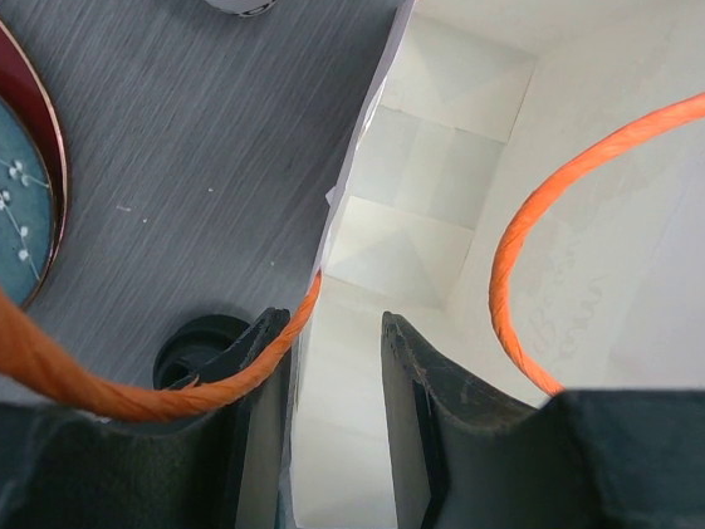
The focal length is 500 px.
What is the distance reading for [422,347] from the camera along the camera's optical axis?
11.1 cm

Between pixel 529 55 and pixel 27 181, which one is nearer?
pixel 27 181

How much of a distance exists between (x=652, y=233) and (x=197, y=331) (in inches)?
11.75

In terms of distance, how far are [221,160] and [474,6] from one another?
0.21 meters

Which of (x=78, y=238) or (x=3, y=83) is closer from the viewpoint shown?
(x=3, y=83)

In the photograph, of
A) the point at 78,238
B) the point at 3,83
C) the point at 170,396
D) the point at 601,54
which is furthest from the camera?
the point at 78,238

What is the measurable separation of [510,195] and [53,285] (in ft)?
1.16

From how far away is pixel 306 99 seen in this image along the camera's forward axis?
360mm

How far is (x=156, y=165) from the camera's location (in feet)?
1.19

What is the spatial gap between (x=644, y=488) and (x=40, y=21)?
42.5 cm

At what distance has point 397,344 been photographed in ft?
0.37

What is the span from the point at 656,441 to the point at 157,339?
0.41 meters

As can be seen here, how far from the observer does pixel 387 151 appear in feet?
1.23

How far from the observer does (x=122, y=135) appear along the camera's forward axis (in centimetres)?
35.6

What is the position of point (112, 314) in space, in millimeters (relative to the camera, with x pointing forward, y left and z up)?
(387, 190, -40)

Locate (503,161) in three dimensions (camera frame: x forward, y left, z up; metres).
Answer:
(0.381, -0.116, 0.080)

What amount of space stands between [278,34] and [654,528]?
0.37m

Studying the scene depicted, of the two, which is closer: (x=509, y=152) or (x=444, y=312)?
(x=509, y=152)

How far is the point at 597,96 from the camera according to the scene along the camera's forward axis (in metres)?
0.27

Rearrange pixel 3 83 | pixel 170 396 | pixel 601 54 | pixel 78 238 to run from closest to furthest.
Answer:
pixel 170 396
pixel 601 54
pixel 3 83
pixel 78 238

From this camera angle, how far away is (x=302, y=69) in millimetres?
355

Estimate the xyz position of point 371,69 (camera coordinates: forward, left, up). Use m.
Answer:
(0.358, -0.014, 0.142)

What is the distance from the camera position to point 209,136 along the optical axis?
36.1cm
